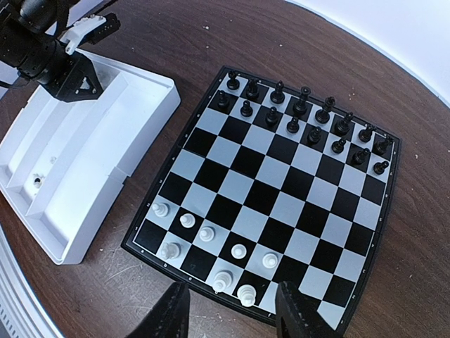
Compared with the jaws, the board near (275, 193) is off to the right.
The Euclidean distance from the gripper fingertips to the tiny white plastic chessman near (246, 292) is 15 cm.
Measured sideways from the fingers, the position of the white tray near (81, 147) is 22 cm left.
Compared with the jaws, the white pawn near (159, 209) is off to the left.
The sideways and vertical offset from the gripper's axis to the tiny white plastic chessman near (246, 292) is 2 cm right and 12 cm down.
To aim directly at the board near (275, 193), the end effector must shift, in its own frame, down.
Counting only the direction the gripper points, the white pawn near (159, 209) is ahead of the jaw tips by 16 cm.
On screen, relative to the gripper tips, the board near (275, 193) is higher.
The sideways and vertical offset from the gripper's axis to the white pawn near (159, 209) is 8 cm left and 6 cm down.
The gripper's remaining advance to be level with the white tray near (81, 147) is 24 cm.
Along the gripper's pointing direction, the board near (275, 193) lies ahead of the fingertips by 17 cm.
